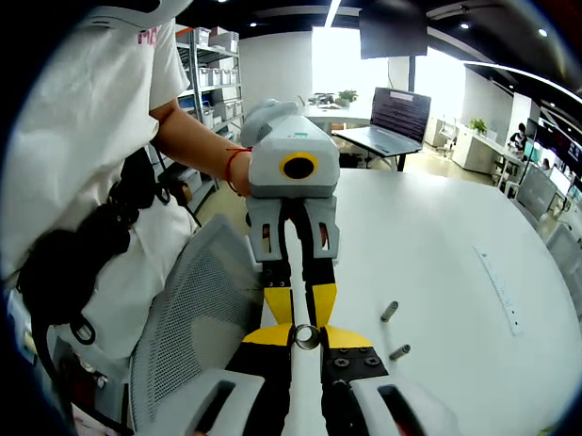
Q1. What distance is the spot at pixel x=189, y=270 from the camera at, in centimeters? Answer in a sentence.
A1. From where the picture was taken, the spot at pixel x=189, y=270 is about 27.8 centimeters away.

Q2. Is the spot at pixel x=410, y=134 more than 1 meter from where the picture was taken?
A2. no

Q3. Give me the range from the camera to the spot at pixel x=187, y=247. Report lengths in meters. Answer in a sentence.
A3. The spot at pixel x=187, y=247 lies at roughly 0.287 meters from the camera.

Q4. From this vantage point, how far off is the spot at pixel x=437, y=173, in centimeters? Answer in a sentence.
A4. Along the camera's viewing axis, the spot at pixel x=437, y=173 is 239.0 centimeters out.

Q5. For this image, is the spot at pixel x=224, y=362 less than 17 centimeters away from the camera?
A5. no

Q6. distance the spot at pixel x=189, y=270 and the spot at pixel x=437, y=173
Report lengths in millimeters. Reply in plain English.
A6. Straight-line distance, the spot at pixel x=189, y=270 to the spot at pixel x=437, y=173: 3270 millimeters.

